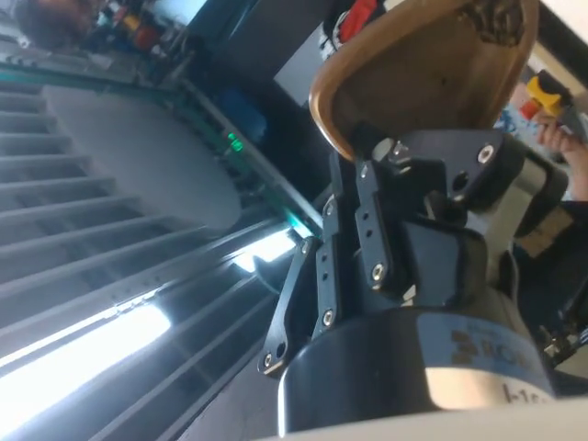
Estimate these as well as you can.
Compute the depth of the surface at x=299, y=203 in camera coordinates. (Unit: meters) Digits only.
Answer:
4.542
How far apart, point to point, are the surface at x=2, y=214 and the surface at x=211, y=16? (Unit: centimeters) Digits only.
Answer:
269.7
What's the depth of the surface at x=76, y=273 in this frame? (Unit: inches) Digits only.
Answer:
103.9
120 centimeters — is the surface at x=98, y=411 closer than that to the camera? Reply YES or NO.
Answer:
NO
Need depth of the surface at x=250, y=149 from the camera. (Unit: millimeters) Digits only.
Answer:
4624
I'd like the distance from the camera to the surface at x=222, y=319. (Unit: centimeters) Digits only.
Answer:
319.3
